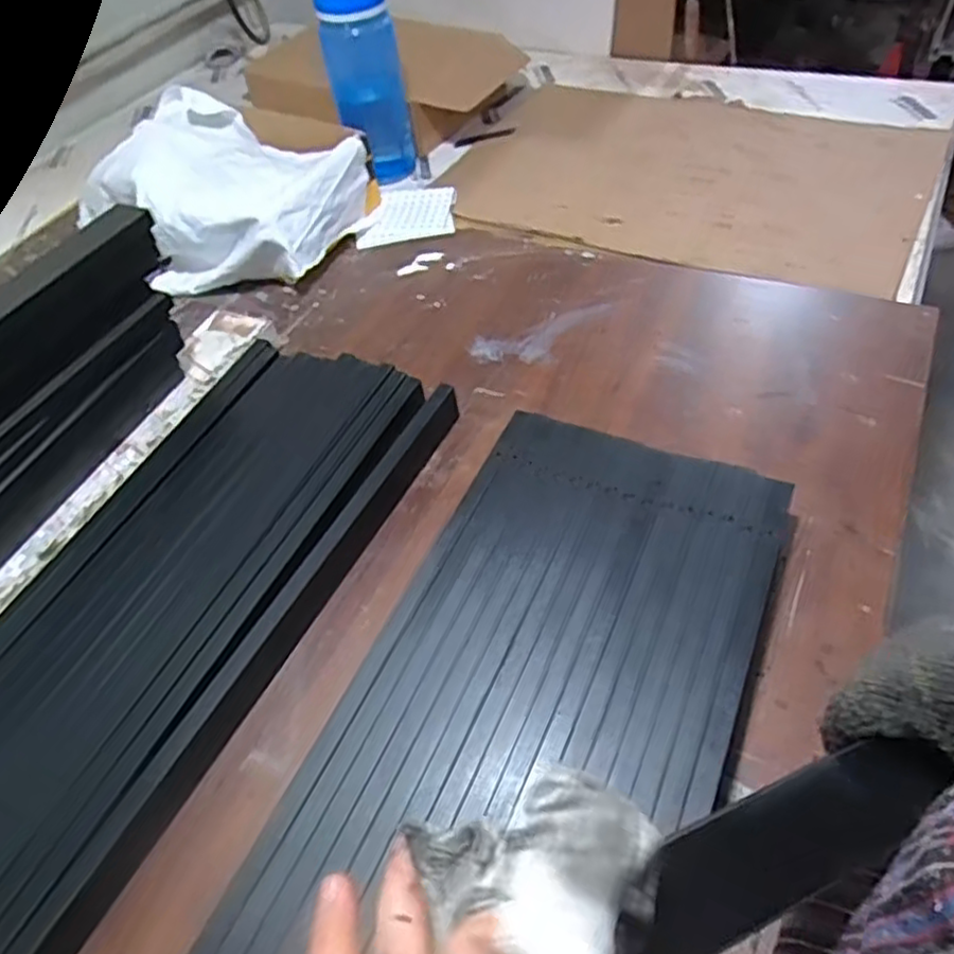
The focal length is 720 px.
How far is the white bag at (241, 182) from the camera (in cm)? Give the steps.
Endpoints: (82, 189), (367, 189)
Real size ≈ 37.8 cm
Size in pixels = 367 − 82 = 285 px
Distance = focal length × real size ÷ size in pixels = 720 × 37.8 ÷ 285 = 95.5 cm
